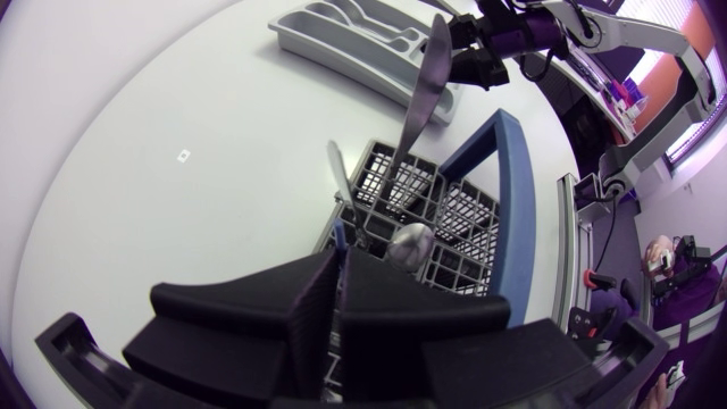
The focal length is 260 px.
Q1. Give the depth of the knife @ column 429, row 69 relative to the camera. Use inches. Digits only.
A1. 5.4

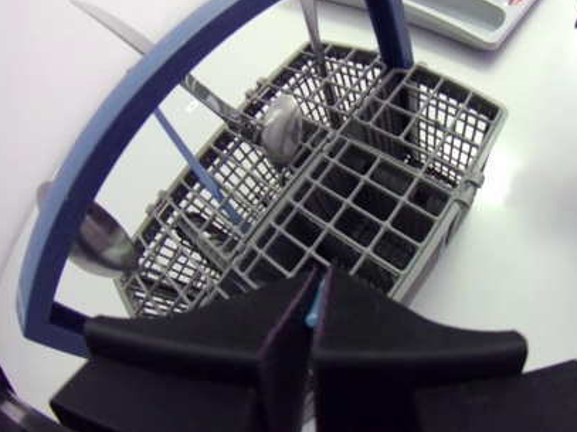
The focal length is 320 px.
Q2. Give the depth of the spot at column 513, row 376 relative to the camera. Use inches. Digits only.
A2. 1.4

